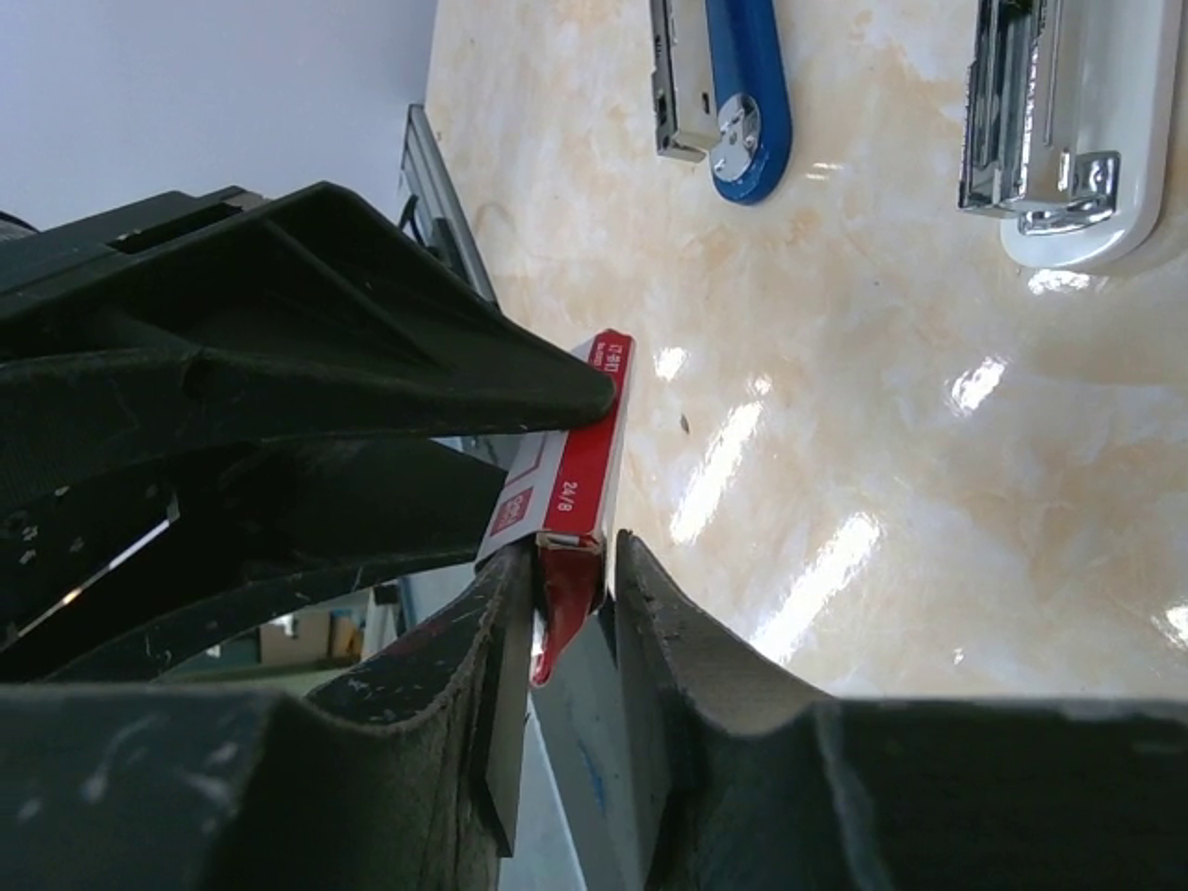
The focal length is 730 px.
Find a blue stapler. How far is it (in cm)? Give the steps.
Pixel: (719, 91)
Edge pixels: (654, 103), (788, 100)
Size in pixels = √((788 − 654)² + (103 − 100)²) = 134 px
Physical size ≈ 4.4 cm
Depth = focal length × physical size / size in pixels = 730 × 4.4 / 134 = 24.0 cm
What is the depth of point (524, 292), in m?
0.478
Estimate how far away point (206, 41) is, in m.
0.681
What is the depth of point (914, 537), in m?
0.197
